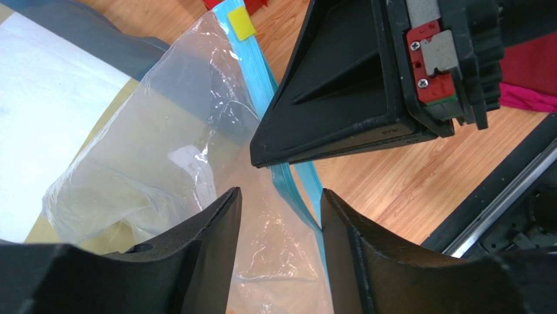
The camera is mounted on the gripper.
Distance between the spot at (452,78) and the spot at (542,17) please
Answer in centimetres.
Answer: Around 3.6 cm.
Not the pixel distance, the real one: how far is the spot at (34,25) from the spot at (338,302), in centimetres?
Answer: Straight line: 39.0 cm.
What depth does the camera see the spot at (452,78) at, in centimetres?
Answer: It's 7.0 cm away.
distance the spot at (91,56) and the spot at (498,155)
Answer in centimetres.
Answer: Best guess: 52.9 cm.
How far does the camera sit from the spot at (34,25), in centimetres?
Answer: Maybe 29.4 cm.
Looking at this photo, what's the depth of the spot at (498,155), in centimetres?
Answer: Approximately 39.8 cm.
Compute the depth of the spot at (32,103) in camera coordinates. Answer in centimetres.
Answer: 27.6 cm.
